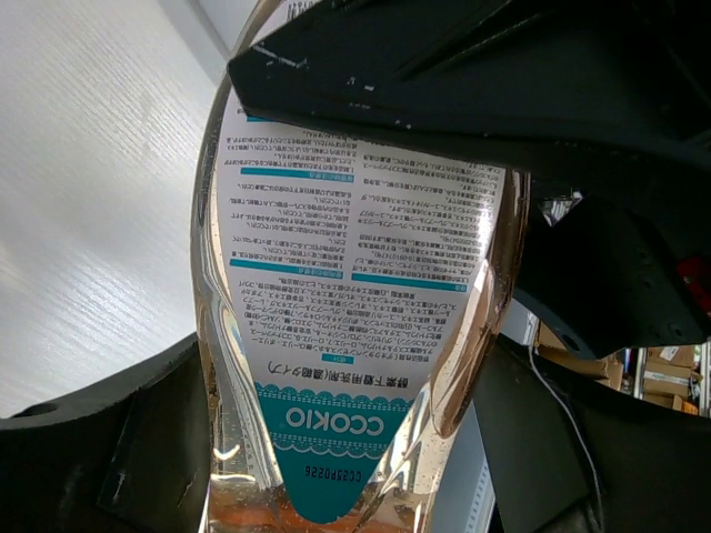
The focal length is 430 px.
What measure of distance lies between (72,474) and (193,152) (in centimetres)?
22.1

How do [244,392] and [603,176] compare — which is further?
[244,392]

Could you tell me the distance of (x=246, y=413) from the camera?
0.102 m

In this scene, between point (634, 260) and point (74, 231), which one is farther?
point (74, 231)

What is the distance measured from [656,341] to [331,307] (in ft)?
0.364

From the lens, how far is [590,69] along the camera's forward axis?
7.3 centimetres

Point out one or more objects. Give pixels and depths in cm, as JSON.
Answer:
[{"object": "tube", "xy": [356, 278], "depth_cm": 8.9}]

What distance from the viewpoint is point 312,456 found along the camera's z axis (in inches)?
3.90

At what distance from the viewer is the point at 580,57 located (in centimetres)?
7.5

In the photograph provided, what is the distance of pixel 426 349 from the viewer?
0.298 feet

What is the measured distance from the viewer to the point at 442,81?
0.256 ft

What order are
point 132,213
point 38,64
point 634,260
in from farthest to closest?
point 132,213, point 38,64, point 634,260

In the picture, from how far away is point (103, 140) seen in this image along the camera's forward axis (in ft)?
0.692

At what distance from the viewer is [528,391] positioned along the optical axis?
9.4 cm

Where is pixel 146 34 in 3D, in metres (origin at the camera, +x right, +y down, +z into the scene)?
(-0.110, -0.123, 0.224)

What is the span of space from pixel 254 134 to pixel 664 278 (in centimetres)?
11.7

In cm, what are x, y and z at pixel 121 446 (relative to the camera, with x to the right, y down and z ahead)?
(-4.0, 3.0, 7.4)
